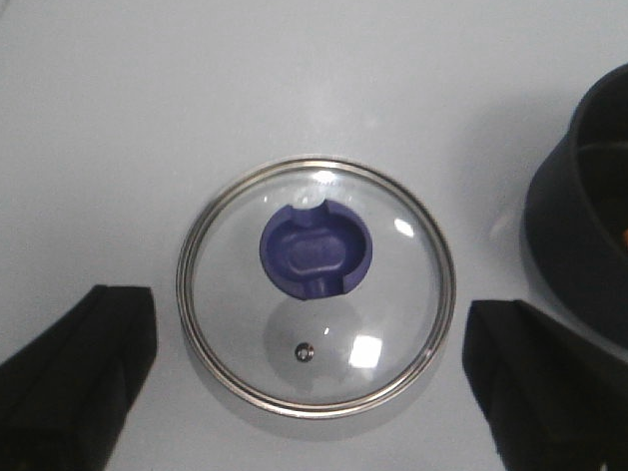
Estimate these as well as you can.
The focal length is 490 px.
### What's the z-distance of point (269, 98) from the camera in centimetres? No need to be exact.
Around 37 cm

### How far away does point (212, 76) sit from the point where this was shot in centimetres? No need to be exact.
Around 37 cm

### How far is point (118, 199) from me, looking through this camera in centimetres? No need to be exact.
Around 34 cm

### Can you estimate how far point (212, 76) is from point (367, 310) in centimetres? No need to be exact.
Around 21 cm

